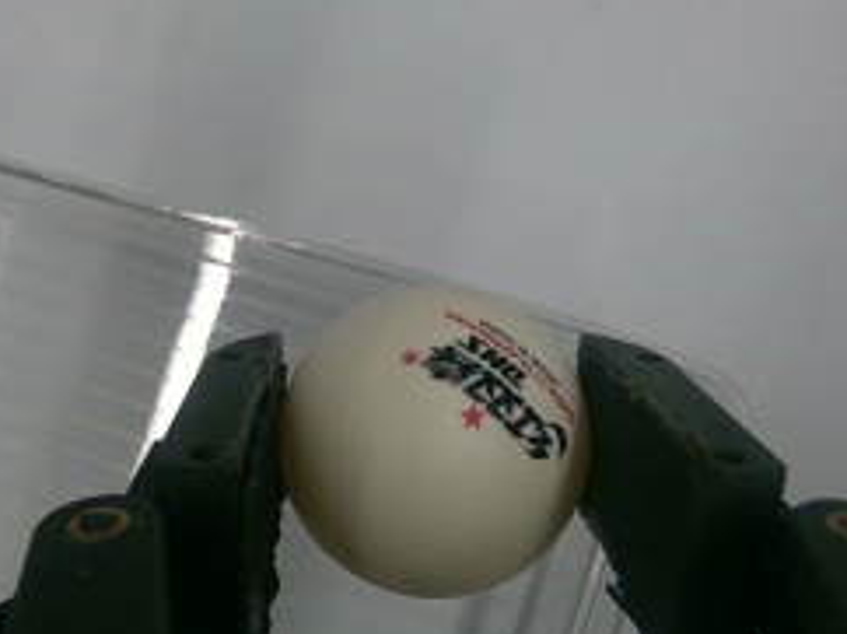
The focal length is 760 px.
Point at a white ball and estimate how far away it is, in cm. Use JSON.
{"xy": [435, 439], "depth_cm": 7.1}
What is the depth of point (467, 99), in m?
0.23
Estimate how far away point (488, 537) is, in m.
0.07
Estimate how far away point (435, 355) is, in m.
0.07
